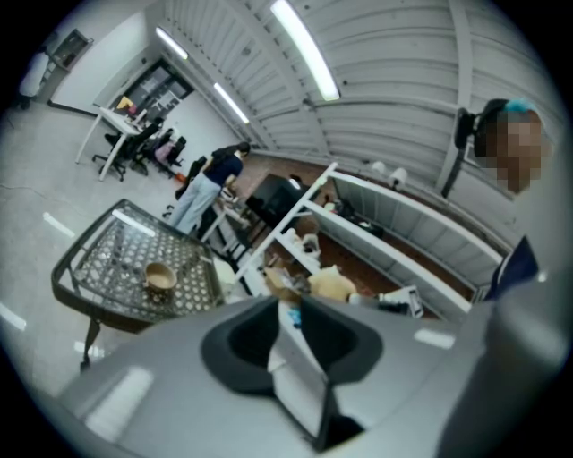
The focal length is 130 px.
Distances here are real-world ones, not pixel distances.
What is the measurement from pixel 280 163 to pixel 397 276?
10.186ft

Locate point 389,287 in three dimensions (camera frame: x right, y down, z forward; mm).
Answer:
(962, 575, 1042)

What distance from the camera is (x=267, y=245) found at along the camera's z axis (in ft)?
4.091

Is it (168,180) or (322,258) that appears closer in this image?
(322,258)

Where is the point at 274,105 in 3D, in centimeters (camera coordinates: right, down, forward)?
(-26.5, -242.5, 211.1)

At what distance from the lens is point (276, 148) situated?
3561 mm

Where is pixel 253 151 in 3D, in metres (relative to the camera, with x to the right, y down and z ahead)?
(-1.140, -2.551, 4.099)

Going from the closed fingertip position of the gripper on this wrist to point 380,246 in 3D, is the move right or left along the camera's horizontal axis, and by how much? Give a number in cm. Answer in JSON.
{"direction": "right", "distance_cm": 58.8}

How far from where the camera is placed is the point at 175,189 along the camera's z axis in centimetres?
267.5

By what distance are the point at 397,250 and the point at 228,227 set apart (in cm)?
288.0

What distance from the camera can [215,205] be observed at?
3.454 m

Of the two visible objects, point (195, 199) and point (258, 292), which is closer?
point (195, 199)

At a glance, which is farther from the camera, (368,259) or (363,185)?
(368,259)

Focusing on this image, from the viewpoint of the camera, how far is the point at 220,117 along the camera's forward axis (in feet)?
10.989

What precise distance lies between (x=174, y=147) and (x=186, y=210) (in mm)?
2853

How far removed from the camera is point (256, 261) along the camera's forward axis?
4.147 feet

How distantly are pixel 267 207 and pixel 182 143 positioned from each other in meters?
3.662

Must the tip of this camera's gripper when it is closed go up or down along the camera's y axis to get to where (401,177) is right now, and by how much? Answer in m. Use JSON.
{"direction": "up", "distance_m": 0.486}

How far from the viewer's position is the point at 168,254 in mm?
491

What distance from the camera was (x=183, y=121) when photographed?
105.48 inches

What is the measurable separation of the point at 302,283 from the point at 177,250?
1.035m

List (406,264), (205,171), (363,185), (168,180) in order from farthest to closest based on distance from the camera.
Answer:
(168,180) > (205,171) > (363,185) > (406,264)

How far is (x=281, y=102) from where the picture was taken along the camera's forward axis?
1.940 meters

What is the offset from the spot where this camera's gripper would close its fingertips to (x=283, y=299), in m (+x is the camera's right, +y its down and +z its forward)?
(-0.044, 0.533, 0.910)

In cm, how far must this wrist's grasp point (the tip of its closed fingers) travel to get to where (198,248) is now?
83.2

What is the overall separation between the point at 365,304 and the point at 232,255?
2085mm

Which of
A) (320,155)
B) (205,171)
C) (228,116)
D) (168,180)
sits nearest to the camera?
(205,171)
